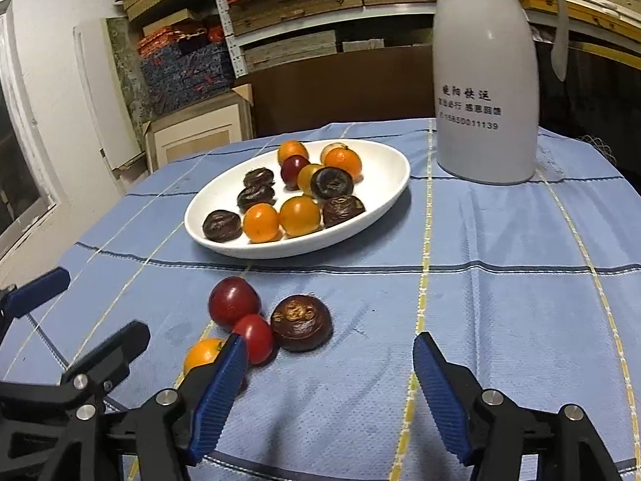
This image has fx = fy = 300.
Operator: Suppose the image is mirrored so that its left and right trade places. Is the white jug then on the right or left side?
Robot: left
Operator: If the image were rotated 180 degrees, which side would the white jug be on, right or left?
Robot: left
